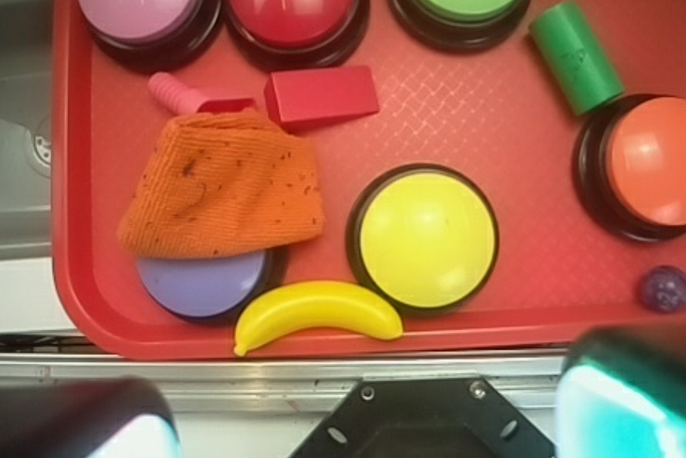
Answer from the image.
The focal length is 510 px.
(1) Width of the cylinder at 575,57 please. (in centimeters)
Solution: roughly 3.0cm
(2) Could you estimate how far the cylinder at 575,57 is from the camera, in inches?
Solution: roughly 11.0in
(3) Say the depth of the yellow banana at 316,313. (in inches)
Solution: roughly 11.0in
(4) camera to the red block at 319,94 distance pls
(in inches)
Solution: roughly 11.4in
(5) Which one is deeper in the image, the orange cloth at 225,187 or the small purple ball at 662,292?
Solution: the small purple ball
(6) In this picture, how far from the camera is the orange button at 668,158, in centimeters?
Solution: roughly 26.8cm
